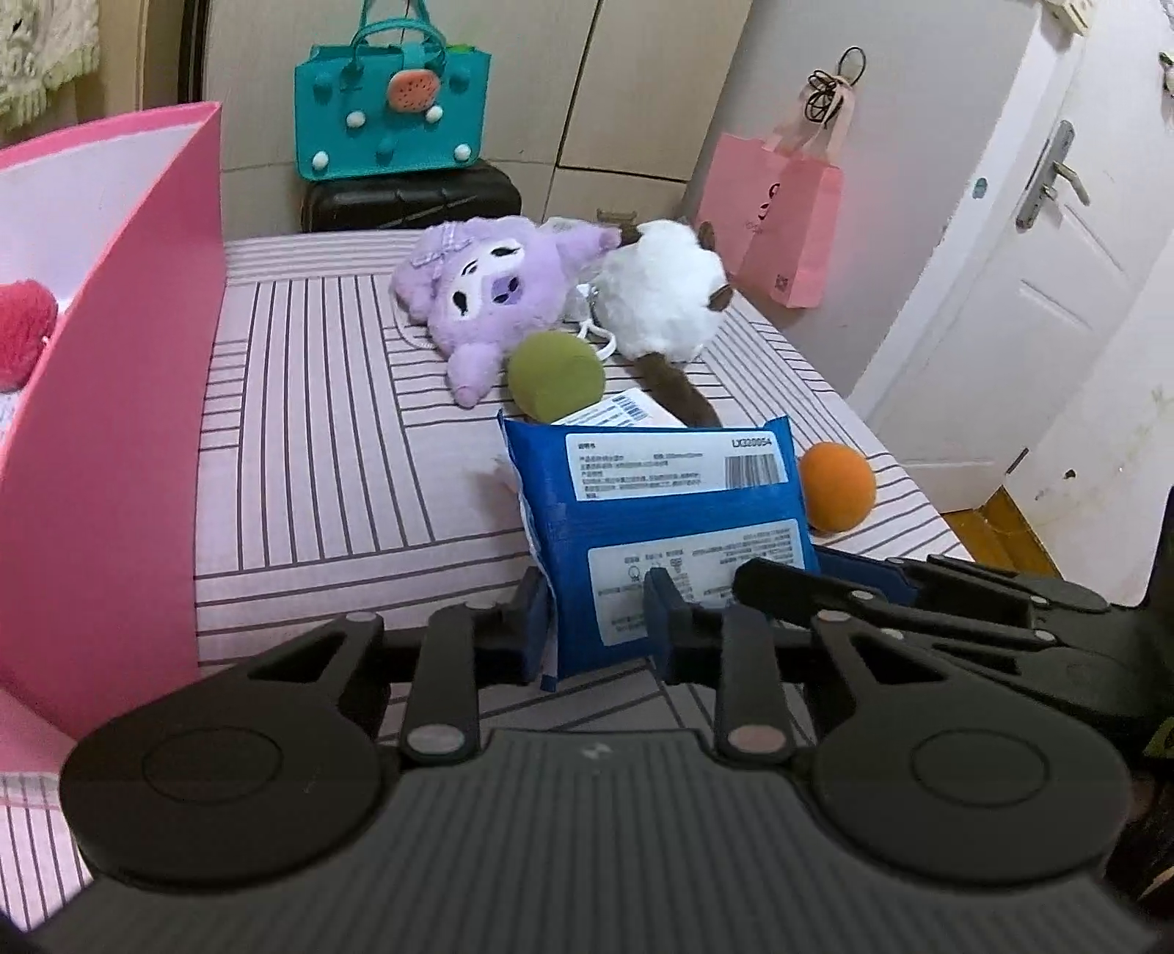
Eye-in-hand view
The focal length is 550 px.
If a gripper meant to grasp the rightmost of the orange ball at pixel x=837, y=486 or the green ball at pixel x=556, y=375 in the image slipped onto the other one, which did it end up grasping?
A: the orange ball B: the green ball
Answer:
B
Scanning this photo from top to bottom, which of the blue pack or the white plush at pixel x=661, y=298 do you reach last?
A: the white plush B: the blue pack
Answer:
B
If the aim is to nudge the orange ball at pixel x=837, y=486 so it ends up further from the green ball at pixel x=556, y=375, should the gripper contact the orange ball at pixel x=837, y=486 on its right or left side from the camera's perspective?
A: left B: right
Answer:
A
